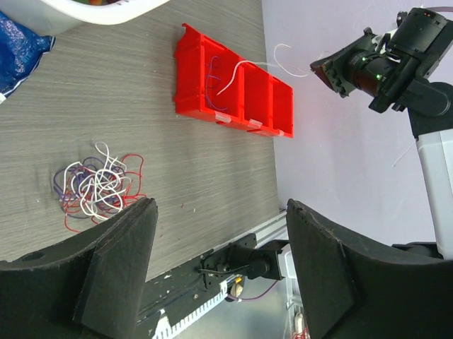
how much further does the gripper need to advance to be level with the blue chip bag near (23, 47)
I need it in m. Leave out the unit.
0.24
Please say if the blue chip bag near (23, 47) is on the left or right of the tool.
left
